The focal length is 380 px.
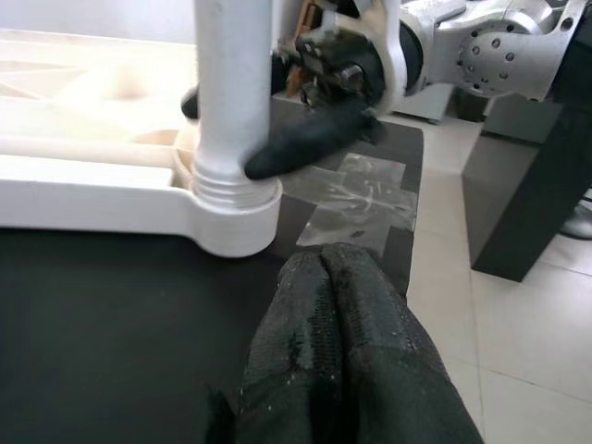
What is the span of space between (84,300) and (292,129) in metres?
0.176

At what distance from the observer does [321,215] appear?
350mm

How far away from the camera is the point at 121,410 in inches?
7.72

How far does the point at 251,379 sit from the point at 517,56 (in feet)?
0.830

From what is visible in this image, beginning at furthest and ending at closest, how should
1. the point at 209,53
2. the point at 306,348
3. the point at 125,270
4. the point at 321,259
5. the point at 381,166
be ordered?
the point at 381,166
the point at 125,270
the point at 209,53
the point at 321,259
the point at 306,348

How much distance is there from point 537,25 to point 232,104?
0.185m

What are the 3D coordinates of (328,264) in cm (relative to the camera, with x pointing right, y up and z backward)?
(0.6, -0.9, -8.2)

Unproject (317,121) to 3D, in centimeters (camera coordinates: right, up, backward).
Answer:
(1.0, 5.5, -20.4)

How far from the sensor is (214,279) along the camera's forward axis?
27.2 centimetres

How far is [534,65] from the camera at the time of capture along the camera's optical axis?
227 millimetres

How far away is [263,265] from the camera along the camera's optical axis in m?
0.287

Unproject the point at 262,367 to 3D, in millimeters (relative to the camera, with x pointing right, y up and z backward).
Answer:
(-6, -23, -61)

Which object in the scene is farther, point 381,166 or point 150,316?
point 381,166

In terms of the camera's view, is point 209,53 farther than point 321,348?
Yes

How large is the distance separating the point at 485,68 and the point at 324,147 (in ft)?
0.417

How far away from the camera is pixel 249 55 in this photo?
19.7 centimetres

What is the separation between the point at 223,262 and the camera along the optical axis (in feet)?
0.938

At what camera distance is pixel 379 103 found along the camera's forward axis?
8.94 inches

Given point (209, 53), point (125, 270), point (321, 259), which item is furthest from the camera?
point (125, 270)

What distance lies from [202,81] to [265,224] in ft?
0.335

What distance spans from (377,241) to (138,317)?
19.5cm

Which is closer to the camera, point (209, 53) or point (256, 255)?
point (209, 53)

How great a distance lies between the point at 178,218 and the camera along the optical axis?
0.268 metres
